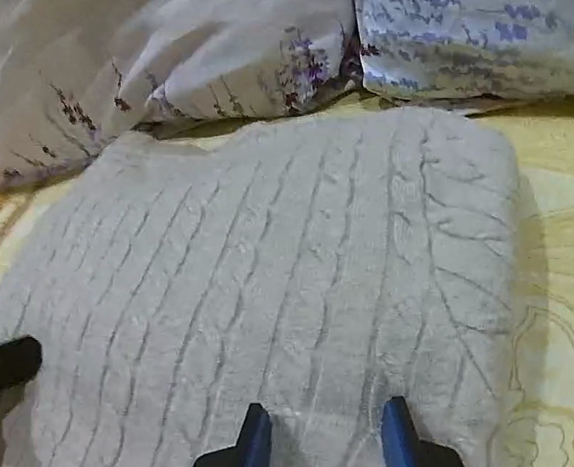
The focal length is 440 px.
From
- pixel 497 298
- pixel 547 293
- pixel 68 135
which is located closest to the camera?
pixel 497 298

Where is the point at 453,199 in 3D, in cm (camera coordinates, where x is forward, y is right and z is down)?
(14.5, 5.6, -1.3)

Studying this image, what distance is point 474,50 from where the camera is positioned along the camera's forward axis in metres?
0.204

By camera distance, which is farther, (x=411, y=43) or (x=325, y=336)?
(x=411, y=43)

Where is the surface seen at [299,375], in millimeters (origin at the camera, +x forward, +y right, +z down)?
(121, 3, 40)

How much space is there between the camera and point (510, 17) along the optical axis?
186 millimetres

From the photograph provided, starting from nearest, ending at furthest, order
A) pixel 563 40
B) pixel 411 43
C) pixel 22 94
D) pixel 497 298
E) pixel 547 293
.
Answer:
pixel 497 298, pixel 547 293, pixel 563 40, pixel 411 43, pixel 22 94

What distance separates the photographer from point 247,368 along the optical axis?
0.419 feet

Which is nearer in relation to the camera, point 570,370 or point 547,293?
point 570,370

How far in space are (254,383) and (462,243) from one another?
0.253 ft

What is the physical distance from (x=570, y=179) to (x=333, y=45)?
16.4 centimetres

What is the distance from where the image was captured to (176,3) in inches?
10.47

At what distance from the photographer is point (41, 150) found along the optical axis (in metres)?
0.378

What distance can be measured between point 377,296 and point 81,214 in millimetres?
172

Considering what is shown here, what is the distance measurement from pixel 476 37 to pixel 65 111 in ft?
1.035

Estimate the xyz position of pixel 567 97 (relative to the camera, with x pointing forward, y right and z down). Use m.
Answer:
(0.219, 0.162, -0.089)

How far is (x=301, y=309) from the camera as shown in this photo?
0.135m

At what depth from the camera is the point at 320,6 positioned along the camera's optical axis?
0.837 ft

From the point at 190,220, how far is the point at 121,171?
9.6 centimetres

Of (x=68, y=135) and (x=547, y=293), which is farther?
(x=68, y=135)

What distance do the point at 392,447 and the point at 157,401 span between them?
0.255ft

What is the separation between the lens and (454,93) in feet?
0.755

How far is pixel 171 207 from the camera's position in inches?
7.79
